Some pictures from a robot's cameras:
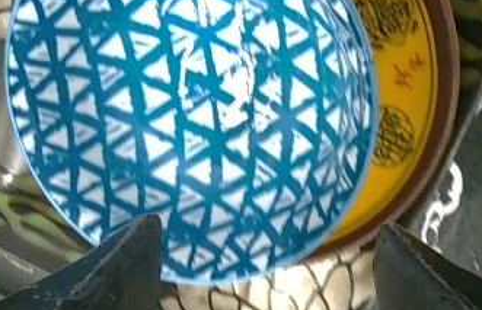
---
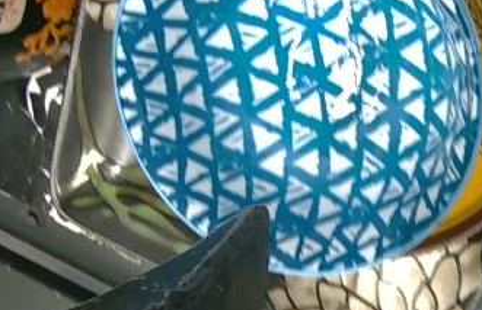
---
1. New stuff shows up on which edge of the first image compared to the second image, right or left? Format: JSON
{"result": "right"}
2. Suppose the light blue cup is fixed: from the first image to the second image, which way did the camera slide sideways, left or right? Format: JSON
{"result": "left"}
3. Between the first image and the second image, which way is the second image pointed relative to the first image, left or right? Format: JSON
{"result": "left"}
